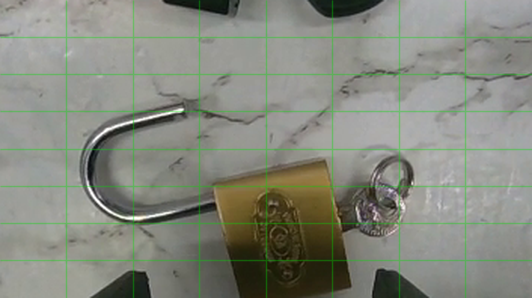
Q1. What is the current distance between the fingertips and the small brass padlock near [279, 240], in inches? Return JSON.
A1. {"result_in": 0.6}

